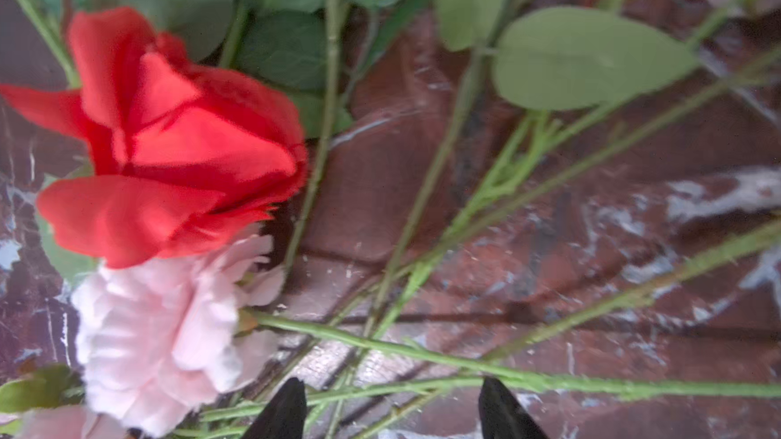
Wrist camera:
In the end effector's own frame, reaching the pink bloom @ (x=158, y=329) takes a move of 3.0 inches left, 0.4 inches up and 0.6 inches forward.
